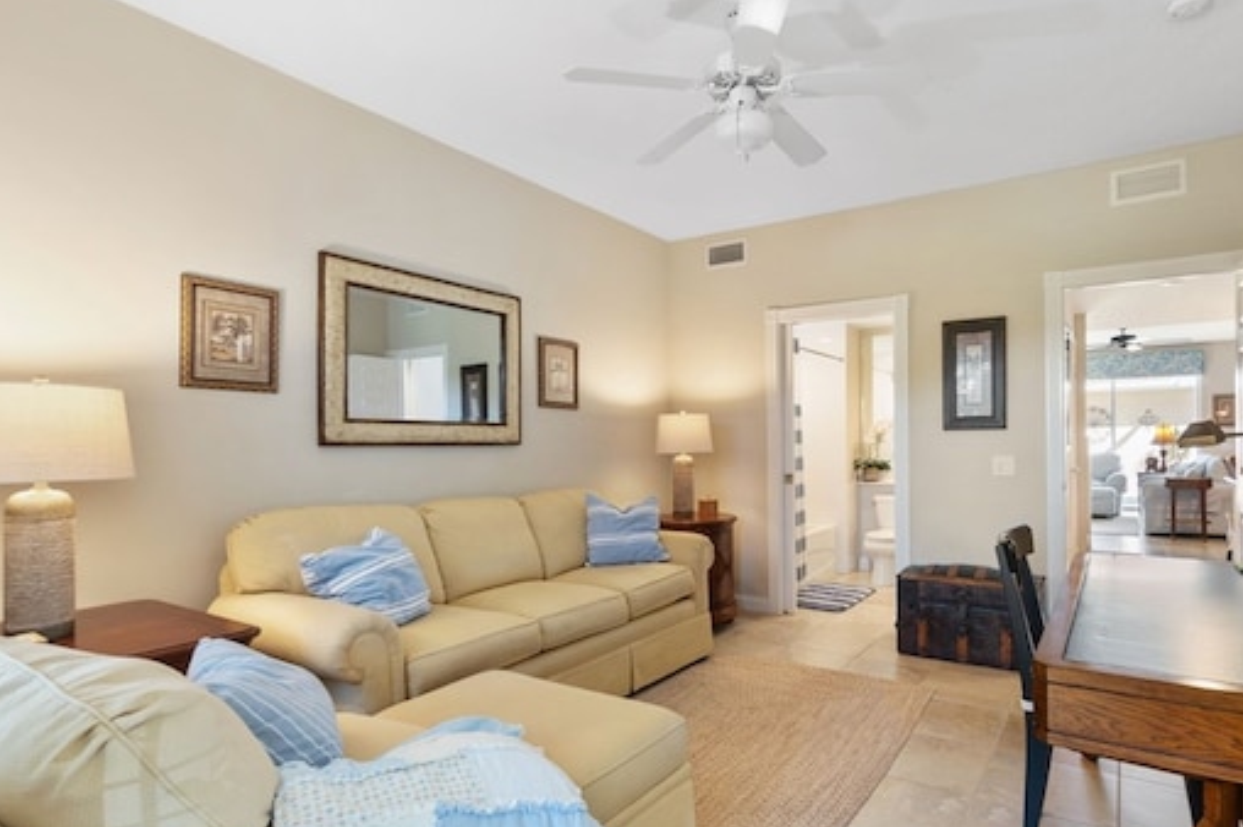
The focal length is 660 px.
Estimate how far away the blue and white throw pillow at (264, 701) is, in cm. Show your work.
Edges: (202, 638), (329, 763)
Physical size ≈ 34.1 cm
Size in the image = √((329 - 202)² + (763 - 638)²) = 178 px
Distance from the camera = focal length · physical size / size in the image = 660 · 34.1 / 178 = 126.4 cm
